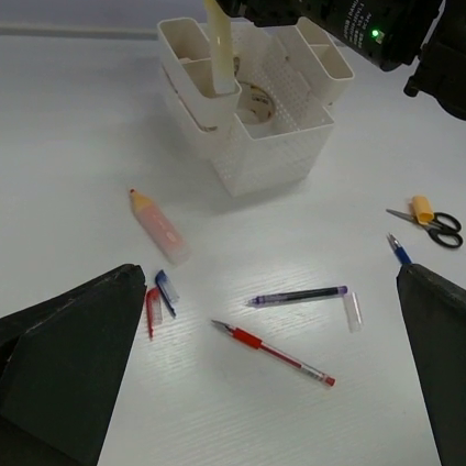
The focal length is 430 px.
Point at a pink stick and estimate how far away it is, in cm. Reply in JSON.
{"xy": [157, 226], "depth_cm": 45.5}
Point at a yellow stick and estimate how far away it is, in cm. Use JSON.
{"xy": [219, 44], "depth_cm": 39.1}
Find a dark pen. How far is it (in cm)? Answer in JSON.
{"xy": [297, 297], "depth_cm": 47.0}
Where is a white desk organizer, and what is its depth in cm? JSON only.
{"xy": [263, 157], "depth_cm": 47.6}
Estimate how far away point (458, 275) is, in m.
0.574
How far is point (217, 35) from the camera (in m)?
0.384
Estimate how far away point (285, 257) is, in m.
0.499
